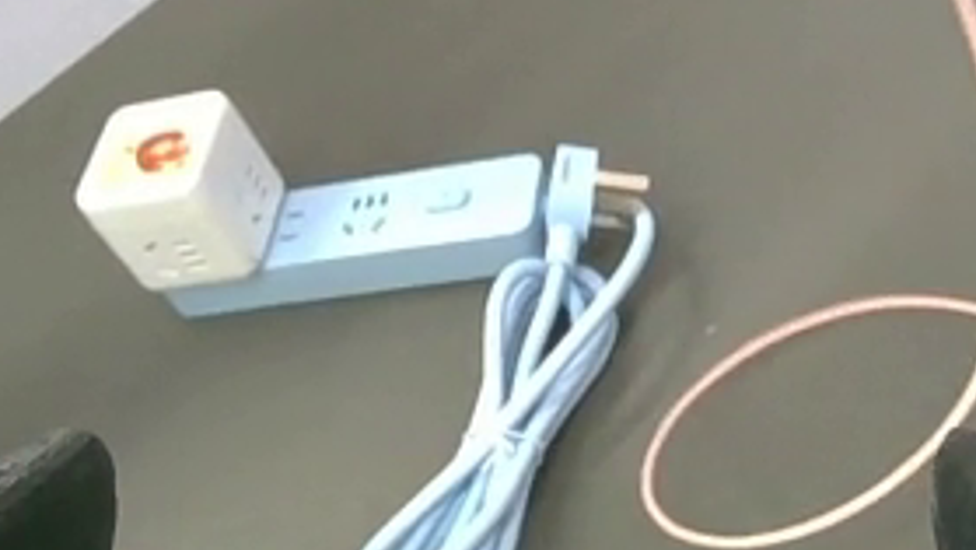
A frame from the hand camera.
**Question:** To drag the white cube charger toward the middle of the image, which side of it do you hold, right or left?
**Answer:** Right

**Question:** Scanning the image like a line of Arabic text, which would you come to first, the pale blue power strip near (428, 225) or the white cube charger?
**Answer:** The pale blue power strip

